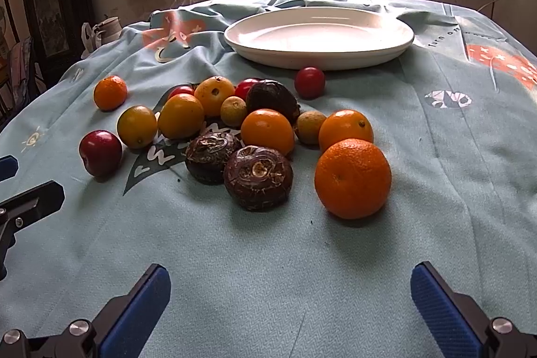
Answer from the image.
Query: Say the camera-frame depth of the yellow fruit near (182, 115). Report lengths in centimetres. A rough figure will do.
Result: Around 22 centimetres.
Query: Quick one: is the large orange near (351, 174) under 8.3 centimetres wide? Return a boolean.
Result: True
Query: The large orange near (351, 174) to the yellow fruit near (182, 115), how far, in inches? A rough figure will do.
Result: roughly 6 inches
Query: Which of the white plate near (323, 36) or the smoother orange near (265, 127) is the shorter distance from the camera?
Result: Closer: the smoother orange
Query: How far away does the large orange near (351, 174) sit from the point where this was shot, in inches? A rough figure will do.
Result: It's about 6 inches away.
